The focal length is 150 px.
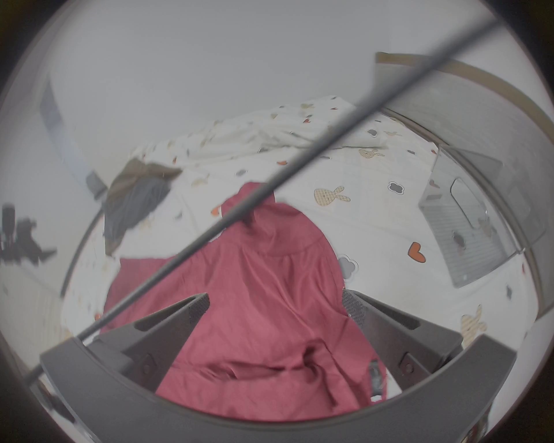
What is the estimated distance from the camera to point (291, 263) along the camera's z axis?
0.801ft

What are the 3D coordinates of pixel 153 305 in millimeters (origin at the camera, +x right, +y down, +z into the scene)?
(-263, 180, 236)

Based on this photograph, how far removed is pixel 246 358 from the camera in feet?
0.549

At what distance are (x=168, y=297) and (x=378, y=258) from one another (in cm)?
41.2

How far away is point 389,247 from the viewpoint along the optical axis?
0.233m

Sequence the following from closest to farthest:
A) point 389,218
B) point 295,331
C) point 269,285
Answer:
point 295,331 < point 269,285 < point 389,218

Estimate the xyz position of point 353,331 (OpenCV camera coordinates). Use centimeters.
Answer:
(10.1, 14.4, 15.4)

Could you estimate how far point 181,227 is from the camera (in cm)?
38.1

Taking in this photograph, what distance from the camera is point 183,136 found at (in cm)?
80.7

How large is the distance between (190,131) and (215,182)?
775 mm

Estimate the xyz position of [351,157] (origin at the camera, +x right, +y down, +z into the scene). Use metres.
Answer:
(0.238, -0.204, 0.425)

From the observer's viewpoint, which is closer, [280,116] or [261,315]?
[261,315]

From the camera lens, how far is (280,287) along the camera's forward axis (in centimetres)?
21.8

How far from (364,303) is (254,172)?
1.539ft

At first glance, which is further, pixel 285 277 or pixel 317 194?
pixel 317 194

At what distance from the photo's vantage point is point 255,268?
0.816 feet

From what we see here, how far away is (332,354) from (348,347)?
0.023 meters

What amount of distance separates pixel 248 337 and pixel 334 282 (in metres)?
0.152

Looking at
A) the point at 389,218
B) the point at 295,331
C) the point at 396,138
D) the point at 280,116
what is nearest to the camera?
the point at 295,331

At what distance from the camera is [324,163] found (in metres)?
0.429

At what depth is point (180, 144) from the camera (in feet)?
2.482

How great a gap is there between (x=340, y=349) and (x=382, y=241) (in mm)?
199

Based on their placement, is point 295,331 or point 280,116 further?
point 280,116
